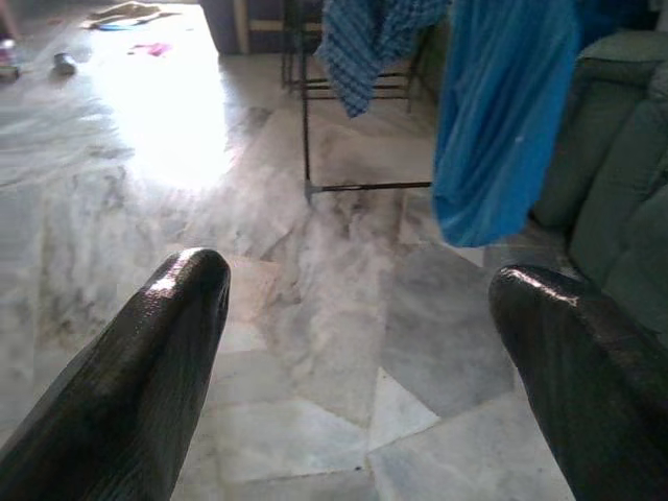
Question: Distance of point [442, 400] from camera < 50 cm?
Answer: No.

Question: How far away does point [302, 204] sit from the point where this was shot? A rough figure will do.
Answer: About 126 cm.

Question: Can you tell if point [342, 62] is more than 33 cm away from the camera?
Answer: Yes.

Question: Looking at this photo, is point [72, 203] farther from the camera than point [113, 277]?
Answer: Yes.

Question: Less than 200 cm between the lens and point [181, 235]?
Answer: Yes.

